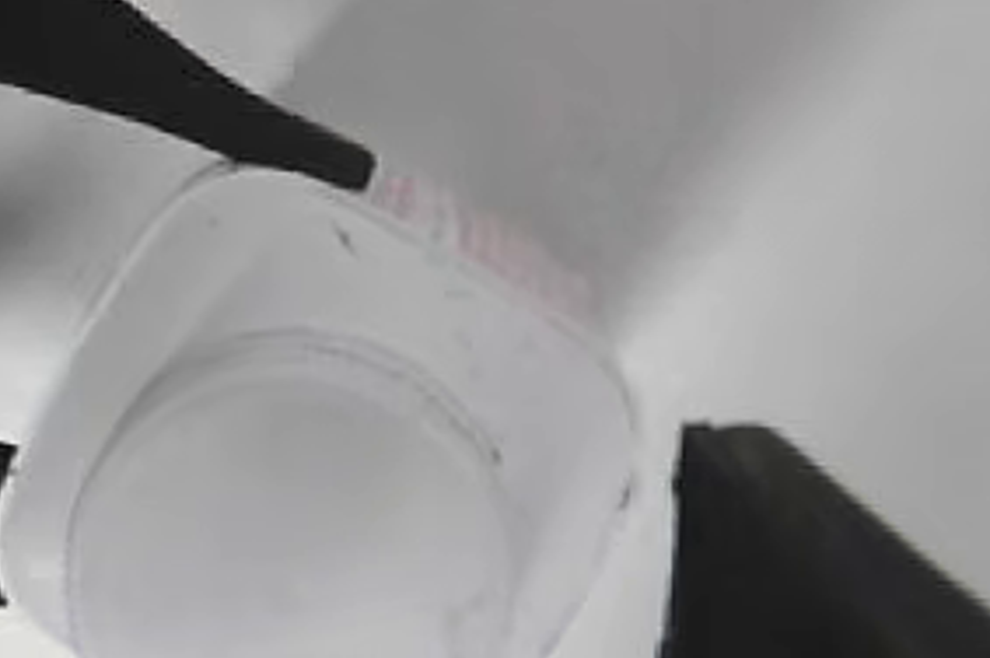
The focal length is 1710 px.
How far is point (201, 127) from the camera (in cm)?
20.3
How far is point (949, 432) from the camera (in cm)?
26.7
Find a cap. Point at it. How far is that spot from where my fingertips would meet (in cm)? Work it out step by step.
Where the fingertips would meet: pixel (285, 560), depth ≈ 12.1 cm
Cap: pixel (288, 558), depth ≈ 14.9 cm
Ahead = object depth − fingertip depth = 14.9 − 12.1 = 2.8 cm
Right of the fingertips ≈ 0.0 cm
Down from the fingertips ≈ 0.6 cm
Straight-line distance = √(ahead² + right² + down²) = √(2.8² + 0.0² + 0.6²) = 2.9 cm
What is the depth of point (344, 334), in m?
0.17
